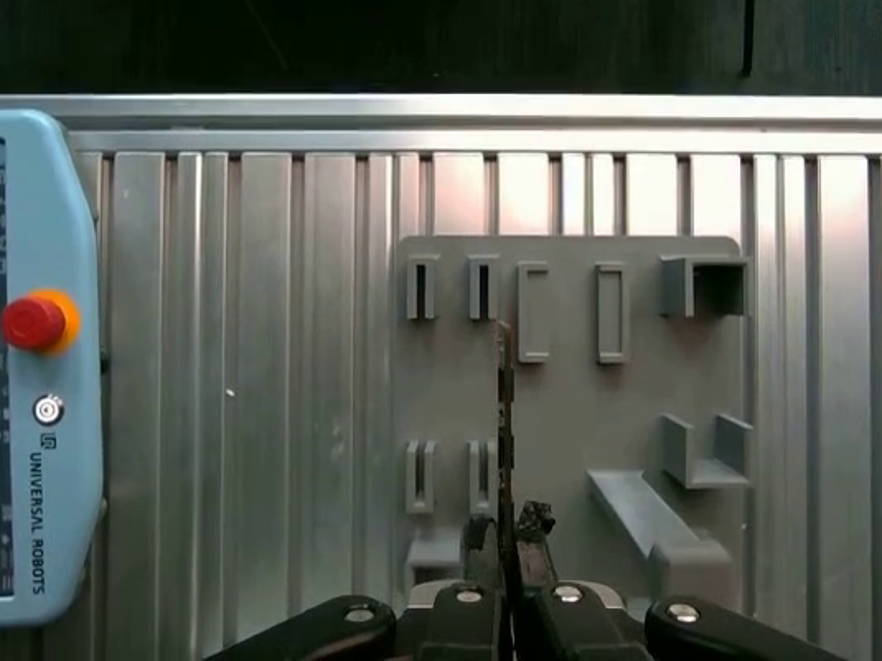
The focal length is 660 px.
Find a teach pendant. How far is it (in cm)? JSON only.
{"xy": [76, 234], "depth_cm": 36.6}
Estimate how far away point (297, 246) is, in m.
0.401
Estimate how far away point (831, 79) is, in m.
1.228
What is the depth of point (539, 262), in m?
0.381
